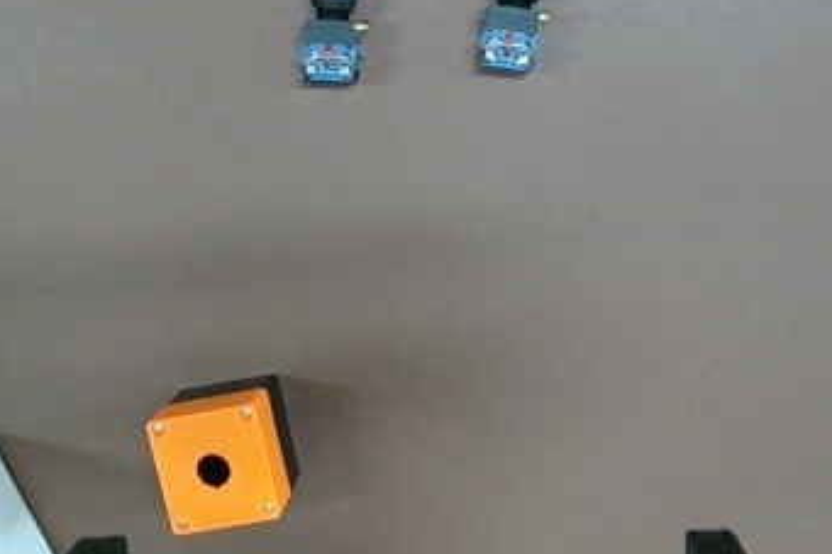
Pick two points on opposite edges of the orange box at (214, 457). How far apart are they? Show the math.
Actual size ≈ 8.6 cm
Opposite edges: (157, 470), (291, 441)
Size in the image = √((291 - 157)² + (470 - 441)²) = 137 px
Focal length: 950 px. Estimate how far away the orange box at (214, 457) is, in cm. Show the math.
Distance = focal length · actual size / size in the image = 950 · 8.6 / 137 = 59.6 cm
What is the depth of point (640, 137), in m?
0.622
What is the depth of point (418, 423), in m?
0.654
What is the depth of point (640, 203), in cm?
62.9
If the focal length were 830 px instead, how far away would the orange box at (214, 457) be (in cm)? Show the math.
Distance = focal length · actual size / size in the image = 830 · 8.6 / 137 = 52.1 cm
